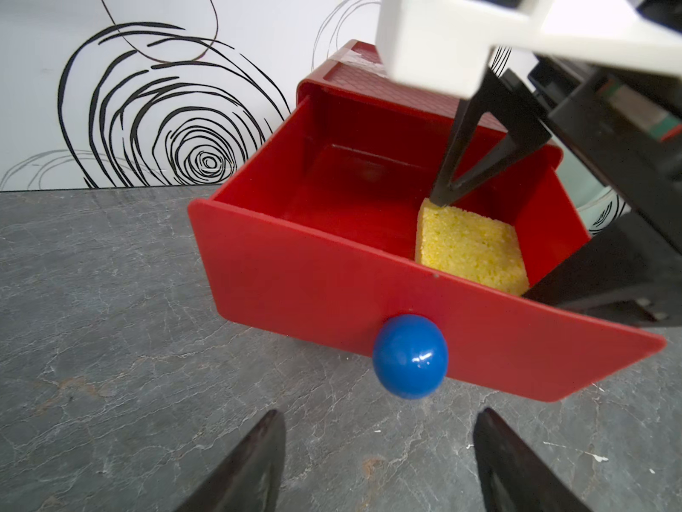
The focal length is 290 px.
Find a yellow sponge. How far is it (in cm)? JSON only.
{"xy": [464, 244], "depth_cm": 19.1}
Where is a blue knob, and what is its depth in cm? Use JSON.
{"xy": [411, 354], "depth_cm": 9.8}
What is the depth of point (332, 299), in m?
0.117
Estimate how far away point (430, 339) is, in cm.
10.3
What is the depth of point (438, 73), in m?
0.074
